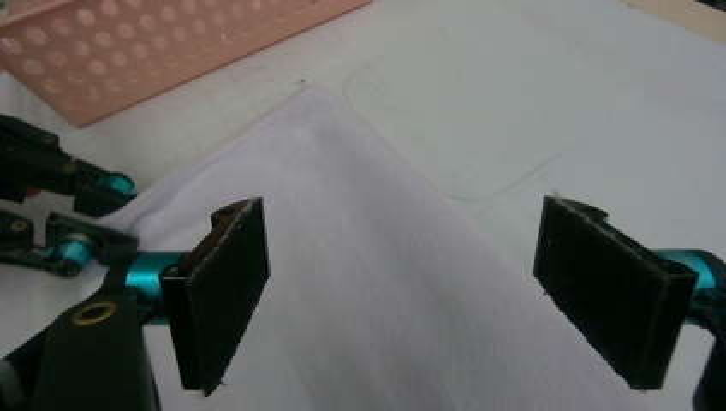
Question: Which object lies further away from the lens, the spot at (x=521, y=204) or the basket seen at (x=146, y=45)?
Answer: The basket seen at (x=146, y=45)

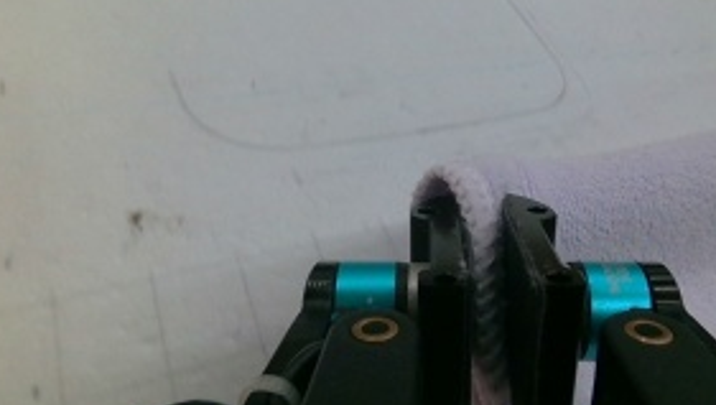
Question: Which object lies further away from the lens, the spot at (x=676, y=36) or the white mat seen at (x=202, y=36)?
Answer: The spot at (x=676, y=36)

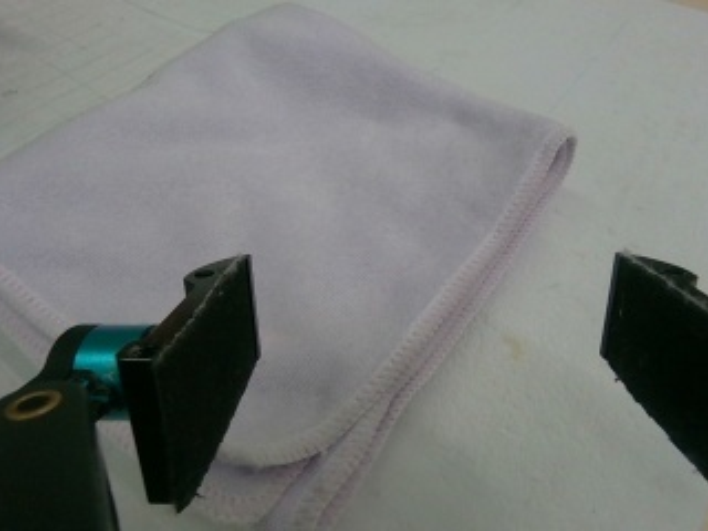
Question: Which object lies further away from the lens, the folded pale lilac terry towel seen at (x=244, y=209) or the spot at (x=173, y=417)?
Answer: The folded pale lilac terry towel seen at (x=244, y=209)

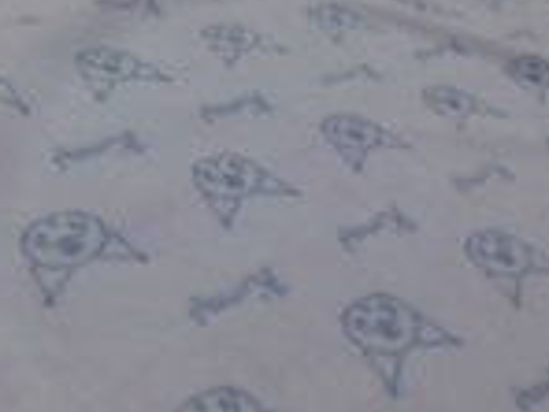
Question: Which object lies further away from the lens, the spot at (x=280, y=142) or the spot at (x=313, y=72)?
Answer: The spot at (x=313, y=72)

